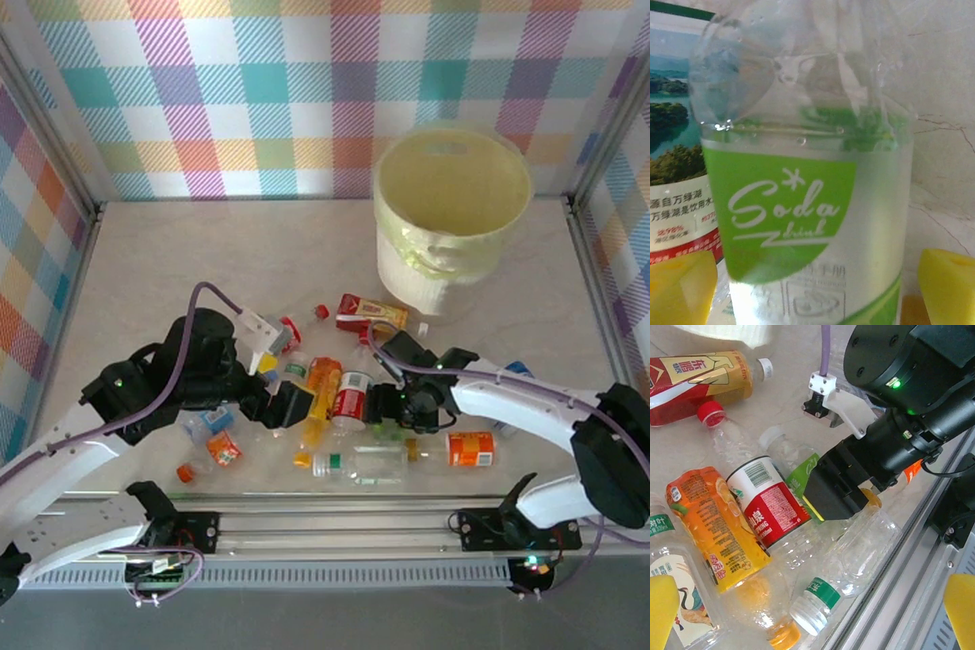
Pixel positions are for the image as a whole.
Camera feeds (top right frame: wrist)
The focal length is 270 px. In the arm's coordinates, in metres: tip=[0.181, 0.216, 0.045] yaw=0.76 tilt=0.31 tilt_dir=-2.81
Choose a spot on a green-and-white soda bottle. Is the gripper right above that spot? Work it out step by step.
Green-and-white soda bottle: at (802, 224)
Going straight down, the gripper lands at: (816, 263)
Offset right in the picture ≈ 0.003 m
Offset up in the picture ≈ 0.030 m
Picture right, in the arm's axes = (cos(yaw), sin(yaw)) = (cos(0.76), sin(0.76)) = (0.725, 0.689)
Picture up, in the arm's axes = (-sin(yaw), cos(yaw)) = (-0.689, 0.725)
Move = offset right * picture right + offset up * picture up = 0.003 * (0.725, 0.689) + 0.030 * (-0.689, 0.725) = (-0.018, 0.024) m
Target = tip + move = (0.181, 0.216) + (-0.018, 0.024) = (0.163, 0.240) m
Distance to move = sqrt((-0.018)^2 + 0.024^2) = 0.030 m
Lined up (within 0.02 m)? 0.030 >= 0.02, so no
